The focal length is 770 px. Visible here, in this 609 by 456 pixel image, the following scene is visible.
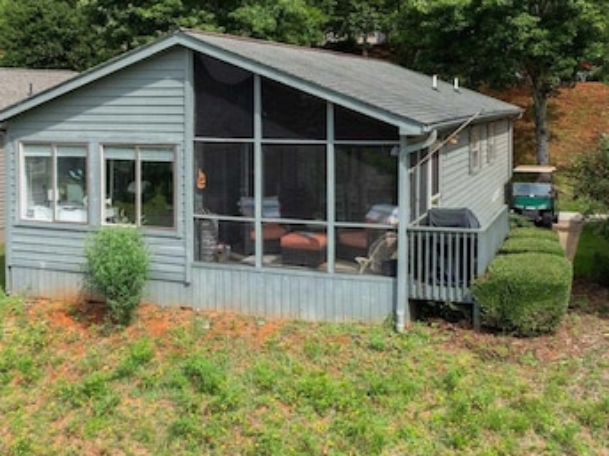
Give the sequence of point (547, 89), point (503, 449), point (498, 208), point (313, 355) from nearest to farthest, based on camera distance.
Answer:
1. point (503, 449)
2. point (313, 355)
3. point (498, 208)
4. point (547, 89)

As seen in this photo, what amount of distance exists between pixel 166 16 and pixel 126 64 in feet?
53.2

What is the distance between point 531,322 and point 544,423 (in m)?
1.99

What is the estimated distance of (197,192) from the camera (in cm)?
1150

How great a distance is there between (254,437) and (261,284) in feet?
9.64

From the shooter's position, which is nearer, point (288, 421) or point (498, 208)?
point (288, 421)

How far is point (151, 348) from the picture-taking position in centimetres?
1063

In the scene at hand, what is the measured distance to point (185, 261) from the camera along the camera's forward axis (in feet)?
38.1

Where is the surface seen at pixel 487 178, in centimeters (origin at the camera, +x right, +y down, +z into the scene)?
(412, -114, 1769)

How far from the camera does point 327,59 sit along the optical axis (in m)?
15.7

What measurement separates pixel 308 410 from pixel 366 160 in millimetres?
3512

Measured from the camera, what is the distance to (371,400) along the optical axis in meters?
9.13

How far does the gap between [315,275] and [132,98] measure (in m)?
3.90

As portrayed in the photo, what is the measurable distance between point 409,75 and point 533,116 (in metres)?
10.5

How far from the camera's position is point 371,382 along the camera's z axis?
9344 mm

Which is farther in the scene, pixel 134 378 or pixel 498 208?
pixel 498 208

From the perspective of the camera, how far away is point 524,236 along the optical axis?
13537 mm

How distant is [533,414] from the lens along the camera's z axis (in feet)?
28.1

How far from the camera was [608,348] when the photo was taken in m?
9.86

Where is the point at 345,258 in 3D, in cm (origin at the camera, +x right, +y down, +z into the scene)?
(57, 42, 1097)

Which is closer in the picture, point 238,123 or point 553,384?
point 553,384

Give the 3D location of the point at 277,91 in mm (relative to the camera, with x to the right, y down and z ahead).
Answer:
(-380, -1937, 10865)

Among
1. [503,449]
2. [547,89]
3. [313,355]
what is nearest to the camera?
[503,449]
